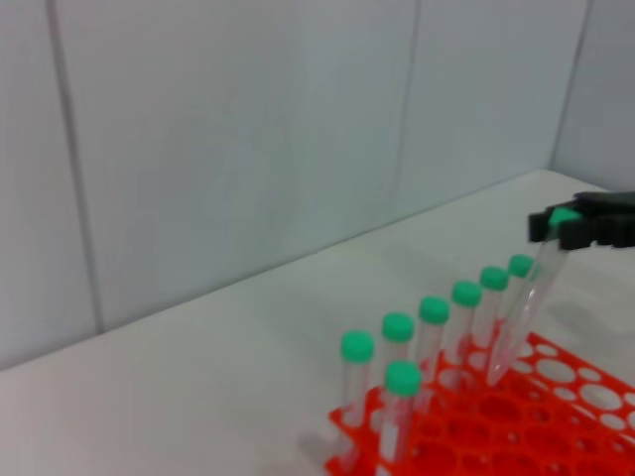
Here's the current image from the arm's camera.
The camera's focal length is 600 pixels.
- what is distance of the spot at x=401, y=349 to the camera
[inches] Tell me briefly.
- In camera coordinates, the spot at x=401, y=349 has a depth of 15.5 in.
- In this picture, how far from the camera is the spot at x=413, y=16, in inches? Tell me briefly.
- Looking through the camera, the spot at x=413, y=16 is about 25.2 in away.
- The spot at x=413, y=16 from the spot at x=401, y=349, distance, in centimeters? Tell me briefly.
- Going straight from the spot at x=413, y=16 to the spot at x=401, y=349 covers 39.6 cm.
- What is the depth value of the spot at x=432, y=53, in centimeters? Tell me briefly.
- Looking through the camera, the spot at x=432, y=53 is about 68.5 cm away.
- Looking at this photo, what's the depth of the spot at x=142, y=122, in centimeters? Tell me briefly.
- The depth of the spot at x=142, y=122 is 48.6 cm.
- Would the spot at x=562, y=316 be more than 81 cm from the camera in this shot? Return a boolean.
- false
